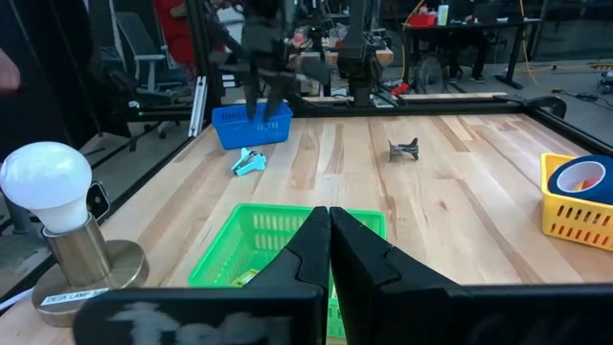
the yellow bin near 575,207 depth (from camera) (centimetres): 31.4
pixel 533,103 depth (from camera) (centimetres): 68.7
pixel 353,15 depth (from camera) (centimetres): 63.1
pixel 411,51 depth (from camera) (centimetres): 351.6
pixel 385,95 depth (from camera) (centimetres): 78.2
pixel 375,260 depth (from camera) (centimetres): 6.9
